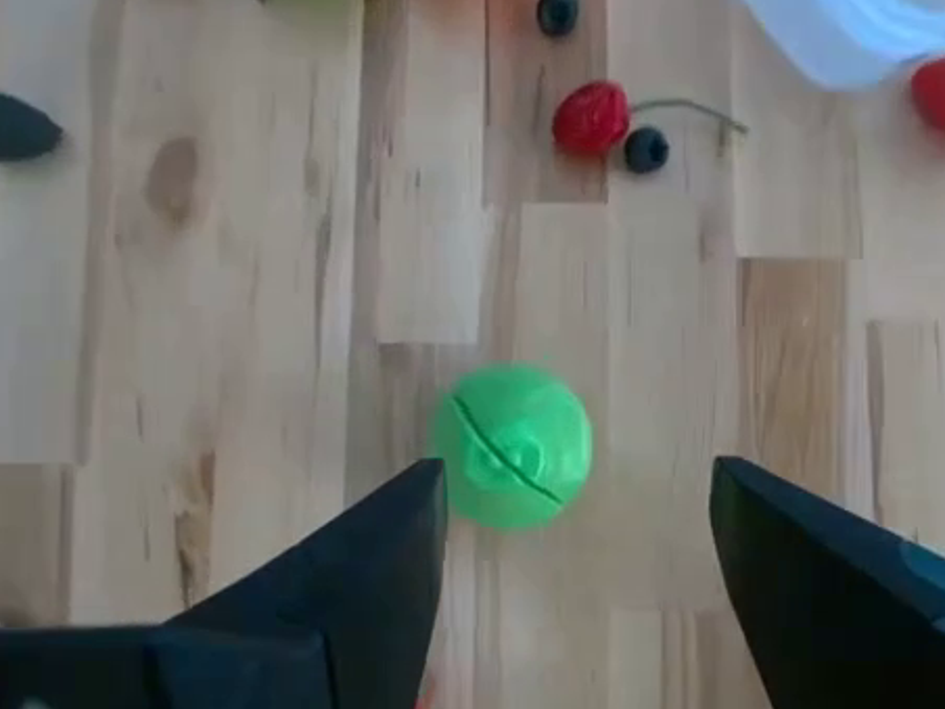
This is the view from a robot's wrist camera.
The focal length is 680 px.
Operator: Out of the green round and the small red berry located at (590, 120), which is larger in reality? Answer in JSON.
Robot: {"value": "green round"}
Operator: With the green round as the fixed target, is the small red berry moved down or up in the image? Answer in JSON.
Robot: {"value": "down"}
